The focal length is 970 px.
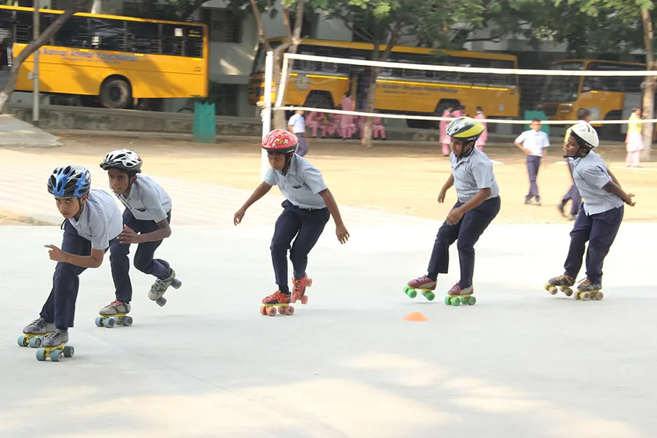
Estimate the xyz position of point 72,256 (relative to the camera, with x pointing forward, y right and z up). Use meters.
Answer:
(5.53, -1.47, -0.22)

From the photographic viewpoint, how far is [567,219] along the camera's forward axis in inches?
588

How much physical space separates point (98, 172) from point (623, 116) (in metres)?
23.5

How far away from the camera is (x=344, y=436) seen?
444 cm

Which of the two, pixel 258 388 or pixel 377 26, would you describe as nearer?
pixel 258 388

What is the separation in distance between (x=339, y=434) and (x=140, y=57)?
29.8 meters

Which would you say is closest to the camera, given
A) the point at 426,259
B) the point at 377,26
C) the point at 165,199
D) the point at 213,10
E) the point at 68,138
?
the point at 165,199

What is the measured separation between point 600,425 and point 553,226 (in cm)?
879

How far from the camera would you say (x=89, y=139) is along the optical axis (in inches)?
1110

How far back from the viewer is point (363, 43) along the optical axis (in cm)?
3572

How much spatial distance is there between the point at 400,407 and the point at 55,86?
28.7 metres

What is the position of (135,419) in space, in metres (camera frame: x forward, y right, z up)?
(4.60, -0.92, -0.96)

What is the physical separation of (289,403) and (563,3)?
99.0 feet

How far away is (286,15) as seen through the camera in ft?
93.4

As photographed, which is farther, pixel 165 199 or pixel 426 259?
pixel 426 259

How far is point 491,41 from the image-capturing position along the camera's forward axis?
38562 millimetres

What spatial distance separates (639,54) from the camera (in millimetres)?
42812

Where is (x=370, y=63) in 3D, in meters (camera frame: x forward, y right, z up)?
(18.81, 0.82, 3.04)

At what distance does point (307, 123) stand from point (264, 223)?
2133 centimetres

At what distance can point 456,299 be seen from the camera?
797 centimetres

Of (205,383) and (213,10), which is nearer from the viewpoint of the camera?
(205,383)

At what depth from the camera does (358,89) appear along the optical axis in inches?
1357

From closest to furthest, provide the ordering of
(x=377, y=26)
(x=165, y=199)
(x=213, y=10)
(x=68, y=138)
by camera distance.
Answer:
(x=165, y=199) → (x=68, y=138) → (x=377, y=26) → (x=213, y=10)
